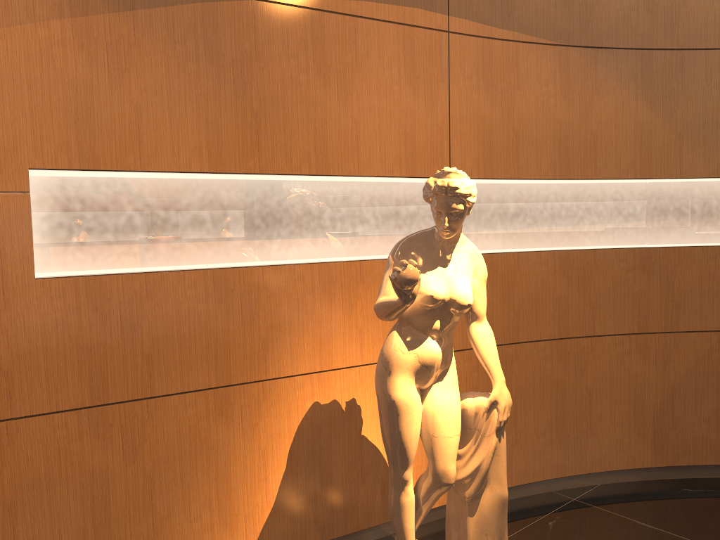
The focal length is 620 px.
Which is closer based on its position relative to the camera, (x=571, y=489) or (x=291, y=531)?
(x=291, y=531)

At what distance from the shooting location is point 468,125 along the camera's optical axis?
3.30m

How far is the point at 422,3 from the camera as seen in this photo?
10.2 ft

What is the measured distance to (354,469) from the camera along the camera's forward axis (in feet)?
10.0

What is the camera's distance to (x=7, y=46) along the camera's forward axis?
2.23 meters

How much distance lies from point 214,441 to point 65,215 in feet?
3.67

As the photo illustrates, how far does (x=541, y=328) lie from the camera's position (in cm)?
357

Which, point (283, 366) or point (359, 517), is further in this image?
point (359, 517)

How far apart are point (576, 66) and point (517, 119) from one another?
50 centimetres

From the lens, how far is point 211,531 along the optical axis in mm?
2712

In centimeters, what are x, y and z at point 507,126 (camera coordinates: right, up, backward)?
(80, 78, -341)

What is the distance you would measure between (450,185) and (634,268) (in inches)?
75.2

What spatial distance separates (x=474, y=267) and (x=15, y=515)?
78.6 inches

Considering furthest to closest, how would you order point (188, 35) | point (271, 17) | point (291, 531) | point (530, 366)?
1. point (530, 366)
2. point (291, 531)
3. point (271, 17)
4. point (188, 35)

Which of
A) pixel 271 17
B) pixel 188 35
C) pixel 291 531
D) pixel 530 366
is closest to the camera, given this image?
pixel 188 35

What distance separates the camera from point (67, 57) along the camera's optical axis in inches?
91.7

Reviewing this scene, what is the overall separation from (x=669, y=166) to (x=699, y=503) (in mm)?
1944

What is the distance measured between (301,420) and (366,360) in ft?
1.42

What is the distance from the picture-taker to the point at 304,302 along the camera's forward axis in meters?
2.88

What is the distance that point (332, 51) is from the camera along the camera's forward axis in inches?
113

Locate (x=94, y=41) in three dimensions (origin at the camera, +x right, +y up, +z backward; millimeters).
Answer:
(-1010, 868, -2373)

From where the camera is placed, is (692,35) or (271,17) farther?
(692,35)

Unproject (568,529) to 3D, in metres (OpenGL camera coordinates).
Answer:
(1.10, -1.36, -3.28)
